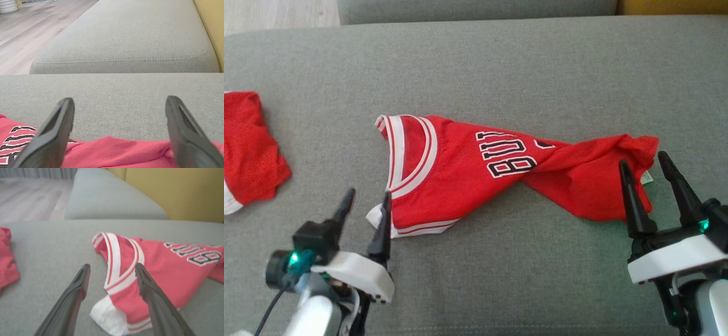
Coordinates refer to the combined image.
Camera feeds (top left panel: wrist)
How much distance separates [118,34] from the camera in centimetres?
71.0

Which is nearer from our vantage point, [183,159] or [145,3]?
[183,159]

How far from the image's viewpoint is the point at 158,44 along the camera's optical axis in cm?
63.5

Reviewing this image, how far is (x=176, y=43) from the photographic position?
0.631m

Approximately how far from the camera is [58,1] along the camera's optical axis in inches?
147.41

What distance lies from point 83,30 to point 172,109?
2.407 feet

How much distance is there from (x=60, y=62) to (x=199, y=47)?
1.300 feet

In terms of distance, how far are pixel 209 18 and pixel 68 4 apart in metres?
2.942

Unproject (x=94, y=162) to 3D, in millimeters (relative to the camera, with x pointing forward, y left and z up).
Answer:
(200, 15, -69)

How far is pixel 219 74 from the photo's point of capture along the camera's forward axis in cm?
42.1

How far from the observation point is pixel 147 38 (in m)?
0.668

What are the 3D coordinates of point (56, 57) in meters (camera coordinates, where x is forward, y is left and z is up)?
(0.680, 0.164, 0.078)

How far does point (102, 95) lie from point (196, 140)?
0.310 meters

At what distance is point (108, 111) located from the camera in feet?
1.115

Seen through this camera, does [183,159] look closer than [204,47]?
Yes

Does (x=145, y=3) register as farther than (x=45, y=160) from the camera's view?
Yes

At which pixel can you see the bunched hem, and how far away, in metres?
[116,160], 0.196 metres

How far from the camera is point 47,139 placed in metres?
0.084
